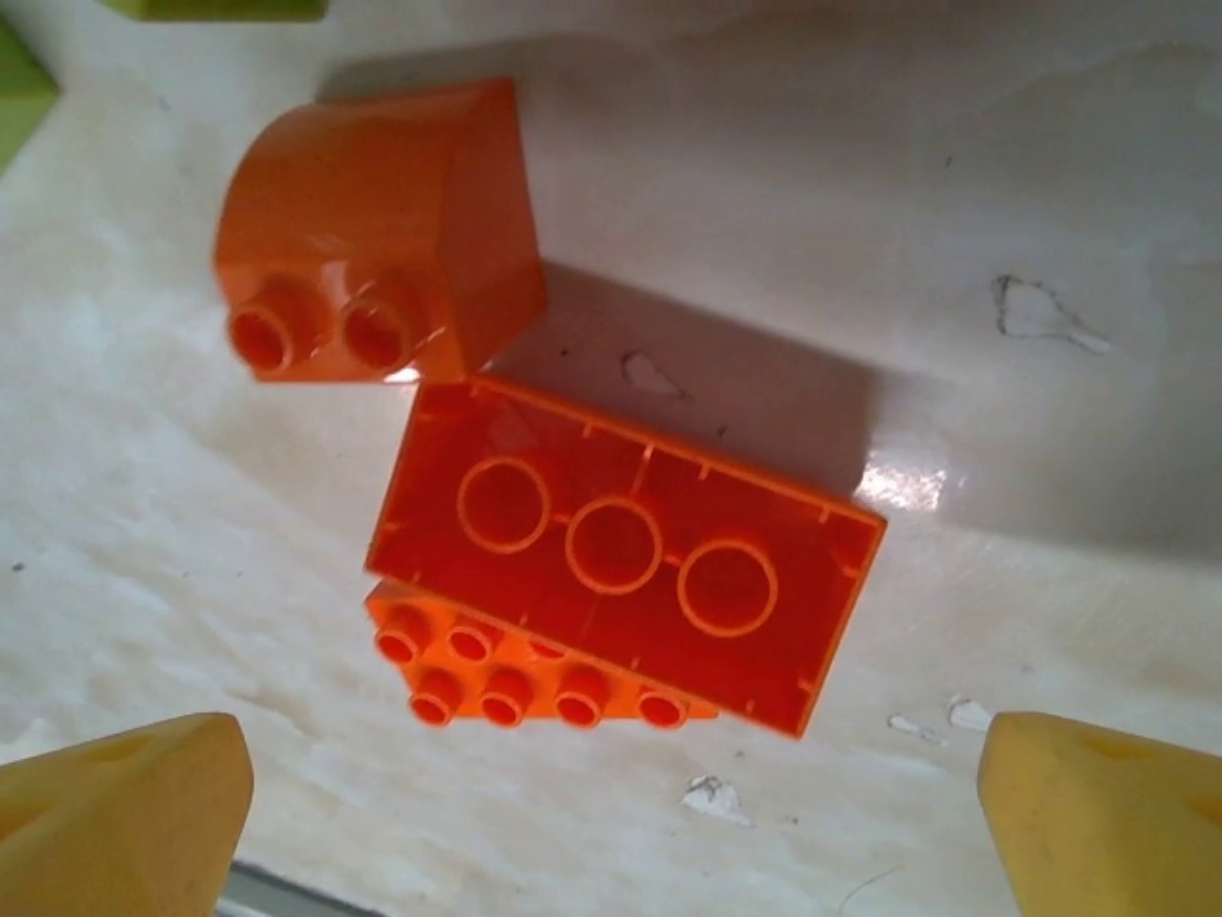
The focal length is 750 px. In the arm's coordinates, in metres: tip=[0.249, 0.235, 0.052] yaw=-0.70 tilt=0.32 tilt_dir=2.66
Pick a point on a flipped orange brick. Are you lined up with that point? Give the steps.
Flipped orange brick: pixel (621, 554)
Where the gripper would land: (639, 688)
Offset right in the picture ≈ -0.005 m
Offset up in the picture ≈ 0.015 m
Picture right, in the arm's axes = (cos(yaw), sin(yaw)) = (cos(-0.70), sin(-0.70)) = (0.765, -0.644)
Picture up, in the arm's axes = (-sin(yaw), cos(yaw)) = (0.644, 0.765)
Move = offset right × picture right + offset up × picture up = -0.005 × (0.765, -0.644) + 0.015 × (0.644, 0.765) = (0.006, 0.015) m
Goal = tip + move = (0.249, 0.235) + (0.006, 0.015) = (0.255, 0.250) m
Distance to move = √(0.006² + 0.015²) = 0.016 m
Lined up (within 0.02 m)? 0.016 < 0.02, so yes
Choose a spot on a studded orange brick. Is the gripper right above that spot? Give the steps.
Studded orange brick: pixel (516, 692)
Where the gripper would land: (639, 688)
Offset right in the picture ≈ -0.029 m
Offset up in the picture ≈ -0.029 m
Picture right, in the arm's axes = (cos(yaw), sin(yaw)) = (cos(-0.70), sin(-0.70)) = (0.765, -0.644)
Picture up, in the arm's axes = (-sin(yaw), cos(yaw)) = (0.644, 0.765)
Move = offset right × picture right + offset up × picture up = -0.029 × (0.765, -0.644) + (-0.029) × (0.644, 0.765) = (-0.041, -0.004) m
Goal = tip + move = (0.249, 0.235) + (-0.041, -0.004) = (0.208, 0.231) m
Distance to move = √((-0.041)² + (-0.004)²) = 0.041 m
Lined up (within 0.02 m)? 0.041 ≥ 0.02, so no
